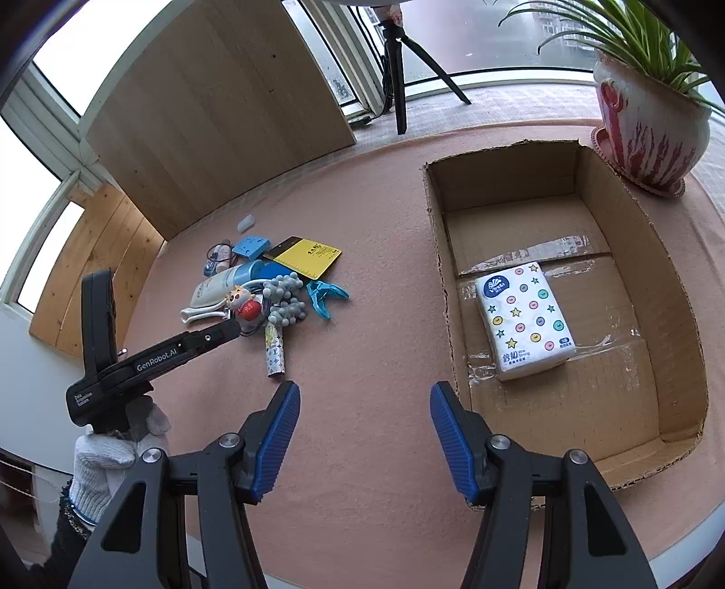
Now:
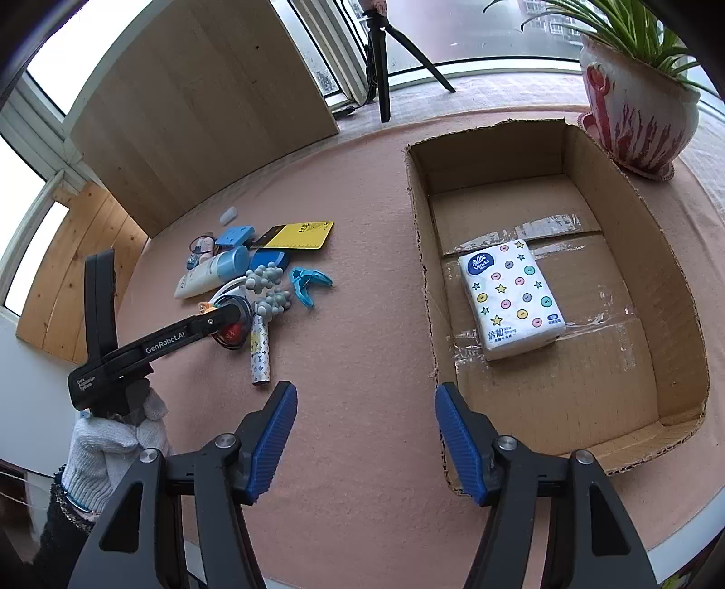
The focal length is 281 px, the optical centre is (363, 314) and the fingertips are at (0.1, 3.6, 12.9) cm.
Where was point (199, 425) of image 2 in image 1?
[214, 428]
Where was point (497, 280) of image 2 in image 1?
[512, 303]
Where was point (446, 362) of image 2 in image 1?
[461, 381]
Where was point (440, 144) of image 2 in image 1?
[457, 163]
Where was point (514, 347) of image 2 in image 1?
[527, 369]
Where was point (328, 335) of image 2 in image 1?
[343, 348]
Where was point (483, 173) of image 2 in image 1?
[498, 192]
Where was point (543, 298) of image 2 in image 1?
[555, 322]
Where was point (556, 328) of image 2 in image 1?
[567, 351]
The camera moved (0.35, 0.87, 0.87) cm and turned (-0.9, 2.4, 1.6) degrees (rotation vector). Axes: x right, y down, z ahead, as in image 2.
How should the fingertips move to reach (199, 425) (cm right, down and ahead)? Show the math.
Same point in image 1: (214, 428)
Lens distortion: too large to triangulate
Depth ≈ 24.8 cm
Right of the camera ≈ -17.7 cm
Down from the camera ≈ 12.0 cm
From the fingertips = (right, down, depth) - fingertips = (-17.7, 12.0, 24.8) - (0.1, 3.6, 12.9) = (-17.8, 8.4, 11.9) cm
If I closed now, would that point be between the fingertips? no
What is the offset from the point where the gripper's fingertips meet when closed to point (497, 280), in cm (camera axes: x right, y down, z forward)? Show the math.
Same point in image 1: (512, 303)
Lens distortion: too large to triangulate
Depth ≈ 16.3 cm
Right of the camera ≈ 8.5 cm
Down from the camera ≈ -2.2 cm
From the fingertips = (right, down, depth) - fingertips = (8.5, -2.2, 16.3) - (0.1, 3.6, 12.9) = (8.4, -5.8, 3.4) cm
If I closed now, would that point be between the fingertips? no
